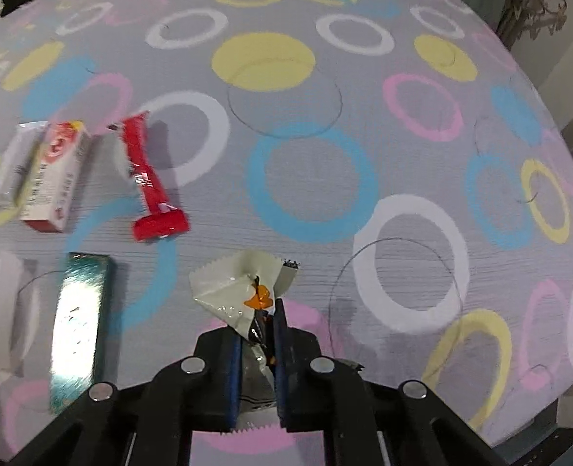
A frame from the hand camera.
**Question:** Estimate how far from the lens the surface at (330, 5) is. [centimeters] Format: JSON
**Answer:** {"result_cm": 35.0}

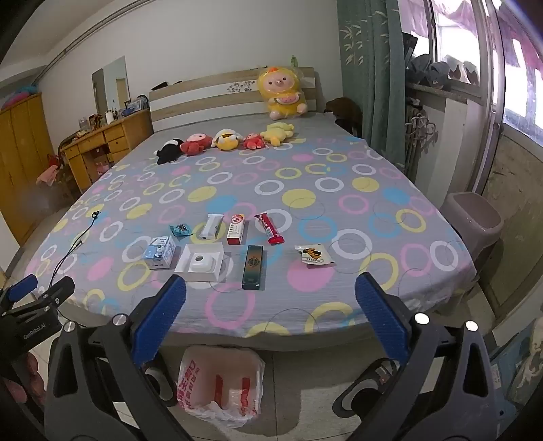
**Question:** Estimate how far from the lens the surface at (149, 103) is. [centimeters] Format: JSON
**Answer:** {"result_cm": 180.7}

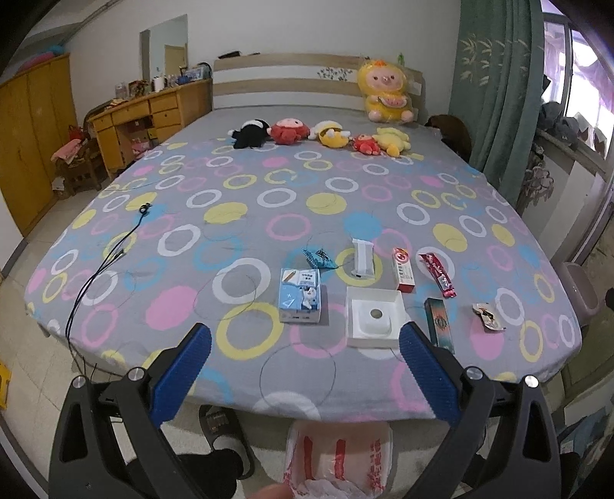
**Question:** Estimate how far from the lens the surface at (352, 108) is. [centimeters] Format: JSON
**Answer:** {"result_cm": 164.0}

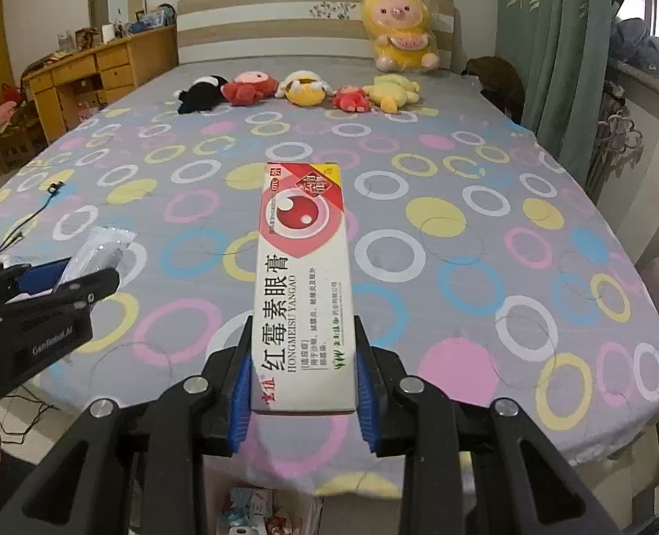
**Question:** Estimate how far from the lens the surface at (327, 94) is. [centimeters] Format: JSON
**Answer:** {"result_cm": 98.0}

